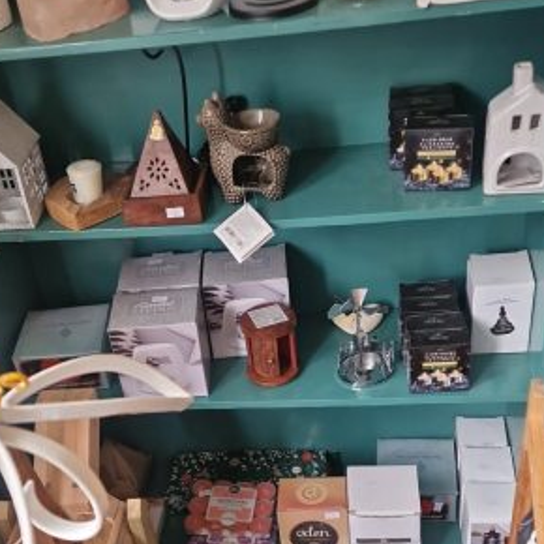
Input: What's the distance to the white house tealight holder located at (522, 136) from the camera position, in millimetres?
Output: 1317
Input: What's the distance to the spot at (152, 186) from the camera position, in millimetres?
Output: 1413
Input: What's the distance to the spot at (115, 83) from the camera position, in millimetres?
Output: 1483
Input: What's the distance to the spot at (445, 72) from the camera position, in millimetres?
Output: 1436
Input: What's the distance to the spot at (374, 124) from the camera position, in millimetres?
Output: 1493
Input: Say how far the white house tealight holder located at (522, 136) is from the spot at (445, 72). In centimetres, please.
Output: 16.7
